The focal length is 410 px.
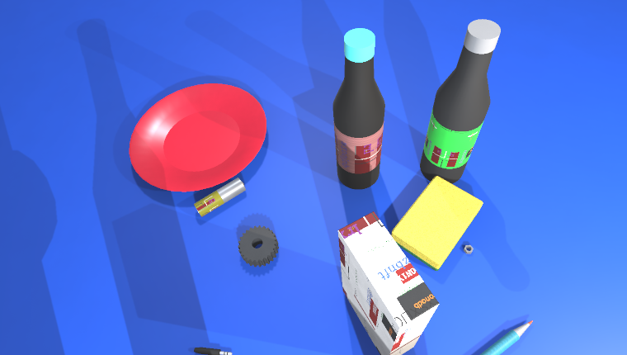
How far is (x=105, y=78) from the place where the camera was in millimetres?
739

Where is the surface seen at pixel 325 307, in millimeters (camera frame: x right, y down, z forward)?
(14, 153, 483)

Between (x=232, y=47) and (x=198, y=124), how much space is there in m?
0.19

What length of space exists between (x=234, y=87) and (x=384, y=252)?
1.422 ft

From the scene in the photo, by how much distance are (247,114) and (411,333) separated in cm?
41.9

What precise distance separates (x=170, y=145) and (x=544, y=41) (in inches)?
25.58

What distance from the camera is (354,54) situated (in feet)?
1.27

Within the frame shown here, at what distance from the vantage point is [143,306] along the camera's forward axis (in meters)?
0.50

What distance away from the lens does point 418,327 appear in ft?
1.16

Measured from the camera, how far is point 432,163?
0.53 m

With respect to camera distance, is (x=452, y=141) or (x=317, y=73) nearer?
(x=452, y=141)

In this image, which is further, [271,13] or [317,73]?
[271,13]

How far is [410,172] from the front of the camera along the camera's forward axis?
575 mm

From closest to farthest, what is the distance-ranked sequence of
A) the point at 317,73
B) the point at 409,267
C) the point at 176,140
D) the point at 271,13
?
the point at 409,267 < the point at 176,140 < the point at 317,73 < the point at 271,13

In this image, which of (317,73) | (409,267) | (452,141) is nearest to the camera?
(409,267)

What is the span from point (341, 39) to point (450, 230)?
0.42m

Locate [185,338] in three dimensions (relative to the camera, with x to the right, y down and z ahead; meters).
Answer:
(-0.149, 0.187, 0.477)

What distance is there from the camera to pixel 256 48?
0.75 metres

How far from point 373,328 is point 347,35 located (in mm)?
292

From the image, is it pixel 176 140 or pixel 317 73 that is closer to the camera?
pixel 176 140

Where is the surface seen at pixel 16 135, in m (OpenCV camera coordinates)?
(-0.490, -0.069, 0.679)

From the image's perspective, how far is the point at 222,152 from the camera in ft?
2.03

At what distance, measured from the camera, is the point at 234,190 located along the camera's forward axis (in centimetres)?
56.3
